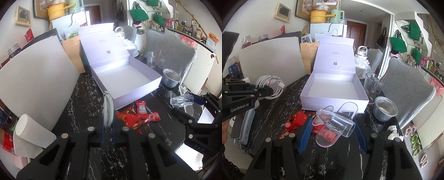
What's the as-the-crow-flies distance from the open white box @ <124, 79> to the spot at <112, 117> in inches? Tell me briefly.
roughly 11.7 inches

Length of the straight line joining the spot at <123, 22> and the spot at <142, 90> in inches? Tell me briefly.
About 94.9 inches.

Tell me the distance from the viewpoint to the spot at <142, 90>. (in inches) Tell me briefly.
Somewhere near 10.5 inches.

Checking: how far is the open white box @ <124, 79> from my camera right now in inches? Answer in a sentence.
It's roughly 14.6 inches from the lens.

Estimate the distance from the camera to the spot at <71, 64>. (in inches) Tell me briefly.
Roughly 14.6 inches from the viewpoint.

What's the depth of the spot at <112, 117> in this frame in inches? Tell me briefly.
About 3.7 inches from the camera.

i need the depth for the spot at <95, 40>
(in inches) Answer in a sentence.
That's 16.2 inches.

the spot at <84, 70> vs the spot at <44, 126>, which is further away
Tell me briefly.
Probably the spot at <84, 70>.

